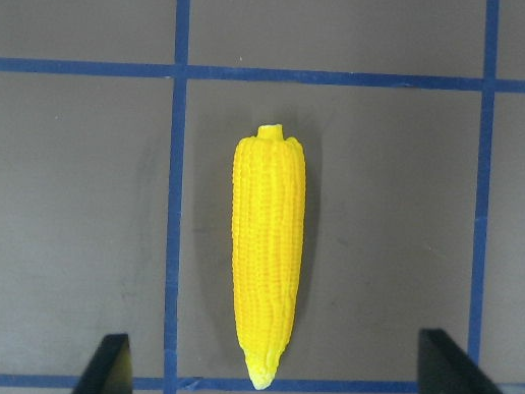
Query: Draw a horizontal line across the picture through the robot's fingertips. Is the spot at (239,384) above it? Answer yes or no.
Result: no
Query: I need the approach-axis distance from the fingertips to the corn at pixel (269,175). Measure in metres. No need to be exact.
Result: 0.16
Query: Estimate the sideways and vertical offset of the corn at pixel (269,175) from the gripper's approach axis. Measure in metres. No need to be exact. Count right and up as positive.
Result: (0.01, 0.04)
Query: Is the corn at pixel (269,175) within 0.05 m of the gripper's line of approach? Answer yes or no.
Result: yes
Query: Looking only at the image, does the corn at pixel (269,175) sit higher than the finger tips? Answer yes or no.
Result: yes
